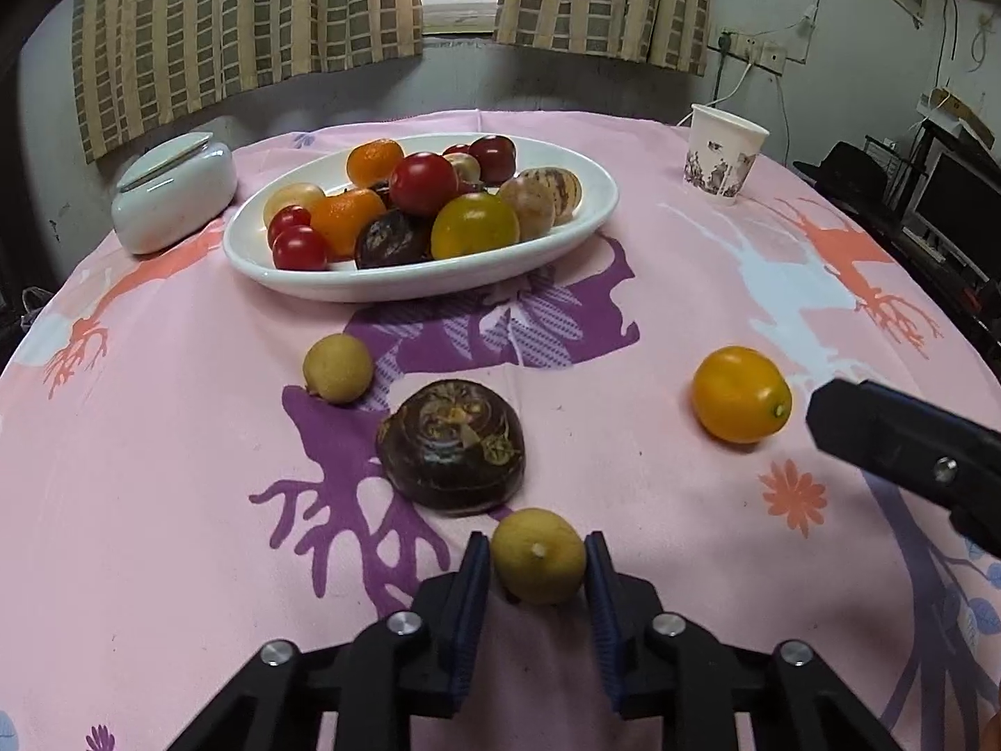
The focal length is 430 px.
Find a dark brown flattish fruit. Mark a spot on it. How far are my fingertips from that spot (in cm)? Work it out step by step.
Where the fingertips would meet: at (533, 545), depth ≈ 13.1 cm
Dark brown flattish fruit: at (451, 449), depth ≈ 11.9 cm
Ahead = object depth - fingertip depth = 11.9 - 13.1 = -1.2 cm
Right of the fingertips ≈ -2.3 cm
Down from the fingertips ≈ -3.0 cm
Total distance = √(ahead² + right² + down²) = √((-1.2)² + (-2.3)² + (-3.0)²) = 4.0 cm
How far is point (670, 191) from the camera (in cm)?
31.8
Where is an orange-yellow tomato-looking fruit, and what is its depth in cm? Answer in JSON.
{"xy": [741, 394], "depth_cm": 14.1}
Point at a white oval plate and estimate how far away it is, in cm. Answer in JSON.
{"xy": [575, 230], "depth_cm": 18.4}
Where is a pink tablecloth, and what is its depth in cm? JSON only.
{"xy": [186, 445], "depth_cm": 13.7}
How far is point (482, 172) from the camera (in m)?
0.272
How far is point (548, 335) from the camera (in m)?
0.187
